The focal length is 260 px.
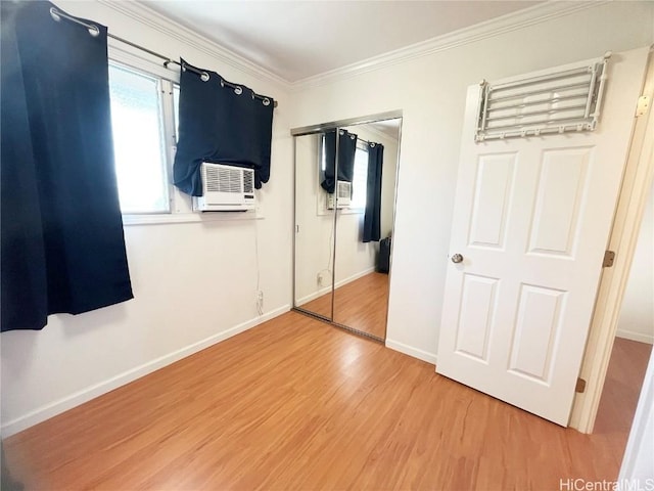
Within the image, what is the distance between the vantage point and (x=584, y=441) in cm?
148

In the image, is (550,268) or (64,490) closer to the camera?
(64,490)

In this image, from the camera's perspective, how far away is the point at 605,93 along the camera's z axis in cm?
132

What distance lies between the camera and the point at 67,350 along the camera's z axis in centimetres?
158

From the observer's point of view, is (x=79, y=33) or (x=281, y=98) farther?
(x=281, y=98)

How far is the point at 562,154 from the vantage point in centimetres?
144

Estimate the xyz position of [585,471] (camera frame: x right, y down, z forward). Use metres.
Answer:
(1.28, 1.12, 1.31)

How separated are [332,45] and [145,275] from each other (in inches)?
85.6

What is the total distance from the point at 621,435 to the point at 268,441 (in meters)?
2.01

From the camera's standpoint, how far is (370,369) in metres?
2.08

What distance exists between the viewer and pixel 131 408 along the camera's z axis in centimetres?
165

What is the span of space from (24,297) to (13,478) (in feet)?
2.67

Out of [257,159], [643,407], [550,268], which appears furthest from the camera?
[257,159]

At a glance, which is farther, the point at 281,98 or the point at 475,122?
the point at 281,98

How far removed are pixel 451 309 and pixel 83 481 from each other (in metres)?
2.23

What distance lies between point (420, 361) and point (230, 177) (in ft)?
7.13

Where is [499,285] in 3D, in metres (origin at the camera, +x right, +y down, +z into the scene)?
(1.11, 0.26, 1.71)

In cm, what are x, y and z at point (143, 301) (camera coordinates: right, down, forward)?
(-130, 40, 188)

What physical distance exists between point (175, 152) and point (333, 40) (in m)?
1.41

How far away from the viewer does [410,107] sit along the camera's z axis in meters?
2.05

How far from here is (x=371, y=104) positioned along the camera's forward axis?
224 cm

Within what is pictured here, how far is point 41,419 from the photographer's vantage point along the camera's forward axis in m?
1.52

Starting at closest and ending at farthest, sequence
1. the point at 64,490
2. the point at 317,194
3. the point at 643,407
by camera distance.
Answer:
the point at 643,407 → the point at 64,490 → the point at 317,194
